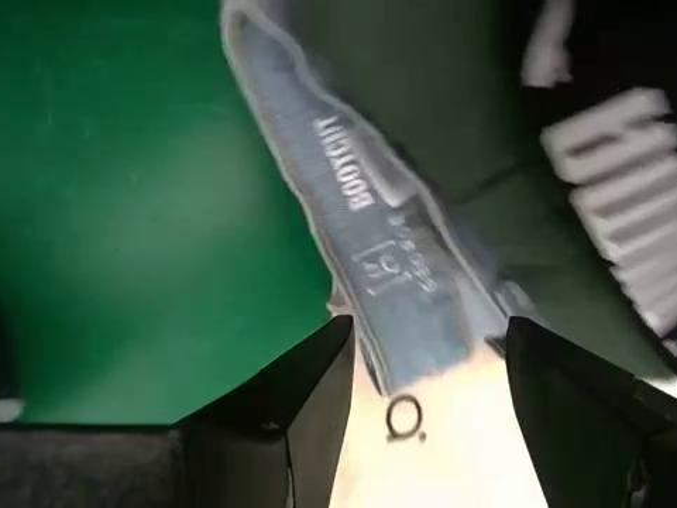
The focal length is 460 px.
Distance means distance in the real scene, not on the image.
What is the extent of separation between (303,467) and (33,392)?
0.581 feet

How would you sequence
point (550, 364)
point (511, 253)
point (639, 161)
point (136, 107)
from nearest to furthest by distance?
point (550, 364) < point (639, 161) < point (511, 253) < point (136, 107)

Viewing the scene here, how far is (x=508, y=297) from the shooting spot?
157 mm

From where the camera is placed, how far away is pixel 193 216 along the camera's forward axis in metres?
0.20

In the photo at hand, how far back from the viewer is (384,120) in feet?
0.47

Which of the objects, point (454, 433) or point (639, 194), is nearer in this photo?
point (639, 194)

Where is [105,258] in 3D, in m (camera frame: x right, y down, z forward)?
(-0.097, 0.002, 0.197)

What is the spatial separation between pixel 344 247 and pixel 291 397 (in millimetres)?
105

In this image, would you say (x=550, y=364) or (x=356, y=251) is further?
(x=356, y=251)

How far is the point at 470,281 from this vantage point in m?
0.17

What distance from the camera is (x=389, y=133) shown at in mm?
146

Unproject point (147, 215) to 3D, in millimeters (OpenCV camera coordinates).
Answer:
(-80, -16, 199)

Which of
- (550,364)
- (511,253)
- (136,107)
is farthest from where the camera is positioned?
(136,107)

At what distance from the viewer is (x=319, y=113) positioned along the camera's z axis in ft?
0.53

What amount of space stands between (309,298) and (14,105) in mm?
140

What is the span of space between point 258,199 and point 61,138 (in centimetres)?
8.0

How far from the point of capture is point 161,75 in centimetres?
19.7

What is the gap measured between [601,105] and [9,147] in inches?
8.27

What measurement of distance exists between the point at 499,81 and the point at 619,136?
0.113ft

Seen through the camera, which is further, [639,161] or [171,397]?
[171,397]

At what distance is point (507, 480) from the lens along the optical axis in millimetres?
233

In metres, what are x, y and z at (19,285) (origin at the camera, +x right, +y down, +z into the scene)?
(-0.128, 0.013, 0.193)

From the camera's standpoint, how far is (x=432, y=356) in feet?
0.58
